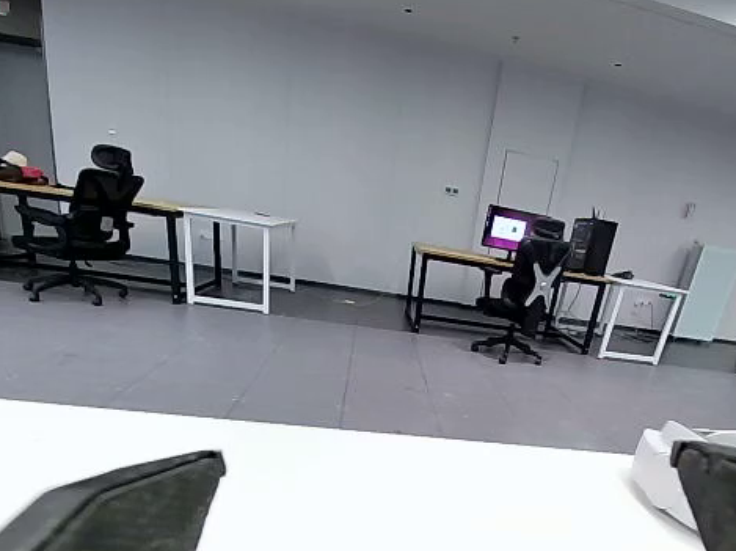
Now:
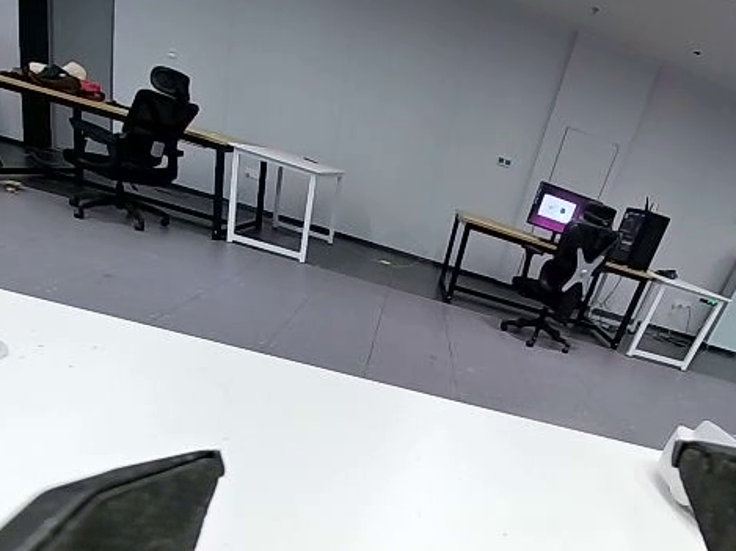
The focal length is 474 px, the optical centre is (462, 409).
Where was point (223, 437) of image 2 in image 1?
hidden
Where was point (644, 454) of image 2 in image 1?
[619, 461]
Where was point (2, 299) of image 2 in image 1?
out of view
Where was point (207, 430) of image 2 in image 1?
hidden
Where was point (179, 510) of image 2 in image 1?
on the gripper
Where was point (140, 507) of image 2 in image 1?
on the gripper
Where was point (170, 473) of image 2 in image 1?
on the gripper
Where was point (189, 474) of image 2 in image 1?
on the gripper
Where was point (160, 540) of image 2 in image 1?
on the gripper
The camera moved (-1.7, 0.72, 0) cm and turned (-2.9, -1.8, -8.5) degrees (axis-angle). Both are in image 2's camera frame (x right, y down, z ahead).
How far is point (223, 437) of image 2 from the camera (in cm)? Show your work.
Same point in image 1: hidden, so can't triangulate
Depth by eye ≈ 32.7 cm
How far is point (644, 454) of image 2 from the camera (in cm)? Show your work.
Same point in image 1: (619, 461)
Lens distortion: small
With the camera's turn undone = (619, 461) rotated by (2.9, 1.8, 8.5) degrees = (627, 461)
Disparity in x = 627 - 644 = -17 px
Pixels from centre = 627 - 462 = 165 px
Depth = (focal length × move right - pixels from centre × move ahead) / disparity = (474 × (-1.7) - 165 × 0) / (-17) = (-805.8 - 0) / (-17) = -805.8 / (-17) = 47.4 cm
